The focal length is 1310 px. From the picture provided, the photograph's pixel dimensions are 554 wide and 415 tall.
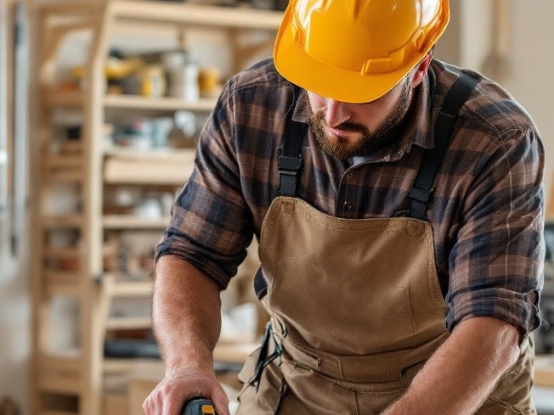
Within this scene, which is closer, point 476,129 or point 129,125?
point 476,129

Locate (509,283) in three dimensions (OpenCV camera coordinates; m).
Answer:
(0.37, 0.12, 2.07)

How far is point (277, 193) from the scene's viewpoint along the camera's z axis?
2339 mm

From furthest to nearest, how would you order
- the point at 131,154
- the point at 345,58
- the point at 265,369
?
the point at 131,154
the point at 265,369
the point at 345,58

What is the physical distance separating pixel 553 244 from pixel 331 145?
2.66 metres

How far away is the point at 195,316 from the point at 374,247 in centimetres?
34

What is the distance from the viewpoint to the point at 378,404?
2.28 m

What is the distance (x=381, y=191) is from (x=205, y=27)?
4.05 metres

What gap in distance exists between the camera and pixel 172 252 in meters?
2.40

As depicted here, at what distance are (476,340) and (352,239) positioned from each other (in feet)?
1.06

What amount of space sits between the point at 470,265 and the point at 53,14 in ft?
12.8

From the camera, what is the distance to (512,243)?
2.08 meters

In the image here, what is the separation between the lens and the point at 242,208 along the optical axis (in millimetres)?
2394

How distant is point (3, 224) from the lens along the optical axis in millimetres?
5626

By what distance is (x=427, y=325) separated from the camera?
2.25 m

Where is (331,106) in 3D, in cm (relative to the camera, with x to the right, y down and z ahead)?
(9, -16, 211)

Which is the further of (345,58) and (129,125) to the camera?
(129,125)

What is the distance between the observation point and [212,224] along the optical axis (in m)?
2.39

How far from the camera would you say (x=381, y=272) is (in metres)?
2.24

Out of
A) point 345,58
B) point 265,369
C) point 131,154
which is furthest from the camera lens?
point 131,154

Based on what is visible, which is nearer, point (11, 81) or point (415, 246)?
point (415, 246)

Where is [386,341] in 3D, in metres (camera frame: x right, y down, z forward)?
(0.19, 0.23, 2.27)

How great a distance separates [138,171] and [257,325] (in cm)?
91
